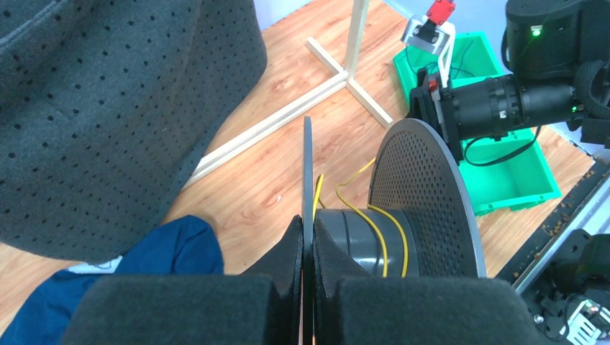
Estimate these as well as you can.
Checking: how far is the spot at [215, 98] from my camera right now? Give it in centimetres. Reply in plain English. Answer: The spot at [215, 98] has a depth from the camera of 53.7 centimetres.
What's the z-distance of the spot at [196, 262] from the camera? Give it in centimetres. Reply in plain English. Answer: The z-distance from the camera to the spot at [196, 262] is 50.4 centimetres.
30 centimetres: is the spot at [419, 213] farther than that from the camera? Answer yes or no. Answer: No.
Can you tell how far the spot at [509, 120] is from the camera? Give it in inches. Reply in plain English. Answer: Measured from the camera, the spot at [509, 120] is 11.5 inches away.
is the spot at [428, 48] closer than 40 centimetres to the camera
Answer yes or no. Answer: Yes.
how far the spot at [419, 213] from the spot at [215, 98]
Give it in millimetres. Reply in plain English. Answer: The estimated distance from the spot at [215, 98] to the spot at [419, 213] is 460 millimetres.
